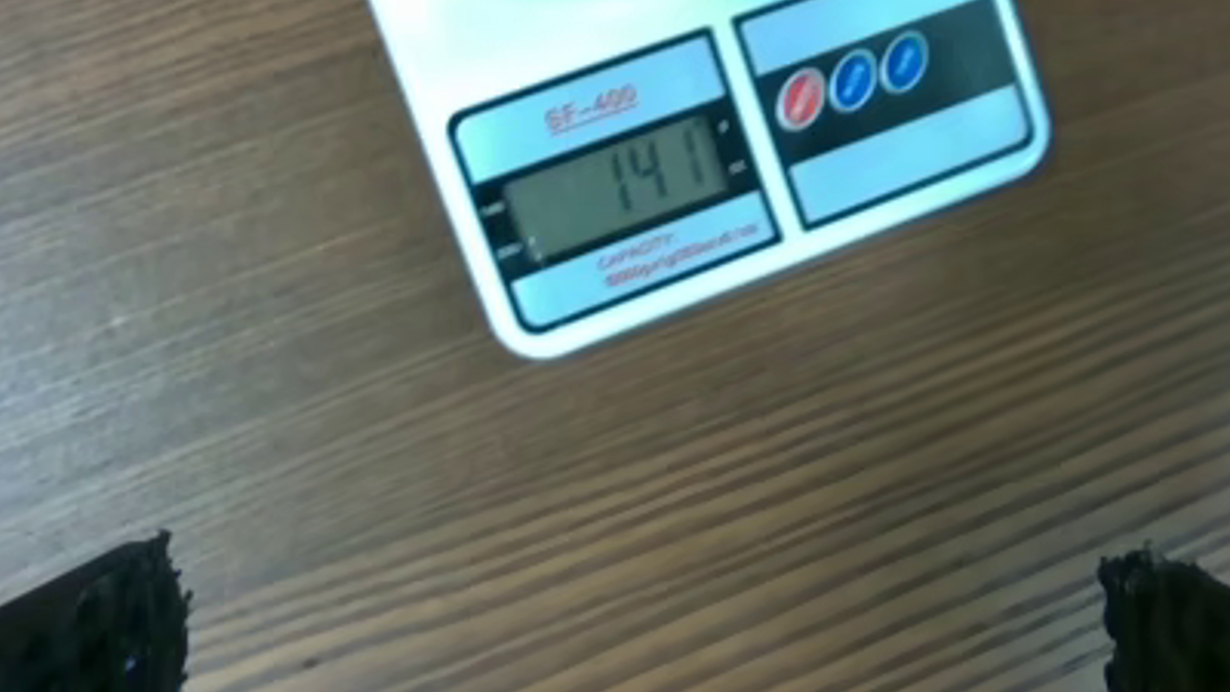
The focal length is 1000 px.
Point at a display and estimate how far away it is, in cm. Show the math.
Location: (595, 198)
Endpoints: (518, 225), (714, 151)
Size in pixels = sqrt((714 - 518)^2 + (225 - 151)^2) = 210 px
Physical size: about 5.0 cm
Distance from the camera = focal length * physical size / size in pixels = 1000 * 5.0 / 210 = 23.8 cm
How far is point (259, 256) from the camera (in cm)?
24.5
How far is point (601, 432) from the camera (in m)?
0.254
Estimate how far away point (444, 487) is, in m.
0.248
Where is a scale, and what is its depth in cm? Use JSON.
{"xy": [718, 84], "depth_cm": 24.3}
